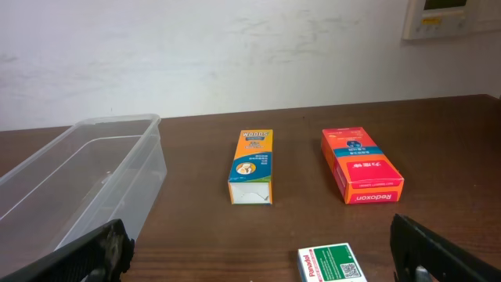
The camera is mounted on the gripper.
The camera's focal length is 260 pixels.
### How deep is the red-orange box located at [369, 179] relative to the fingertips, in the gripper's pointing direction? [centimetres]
19.3 cm

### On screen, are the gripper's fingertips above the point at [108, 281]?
yes

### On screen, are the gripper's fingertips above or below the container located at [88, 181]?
below

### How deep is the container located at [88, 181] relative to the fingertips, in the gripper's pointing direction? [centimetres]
26.2 cm

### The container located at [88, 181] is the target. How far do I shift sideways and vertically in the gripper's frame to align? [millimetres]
255 mm left, 153 mm down

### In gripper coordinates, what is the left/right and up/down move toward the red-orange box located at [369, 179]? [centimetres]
14.9 cm right, 10.3 cm down

